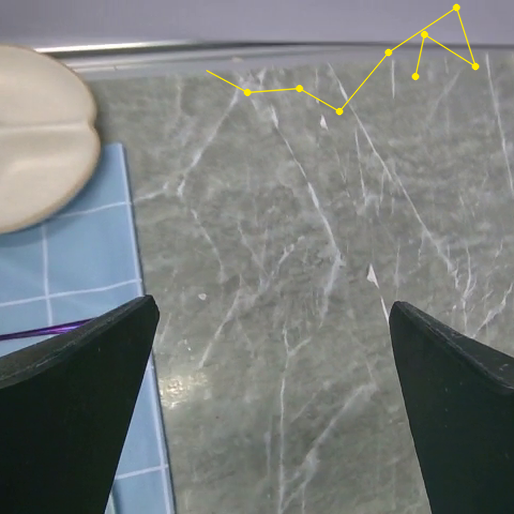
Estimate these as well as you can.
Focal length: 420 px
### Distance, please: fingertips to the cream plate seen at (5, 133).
~390 mm.

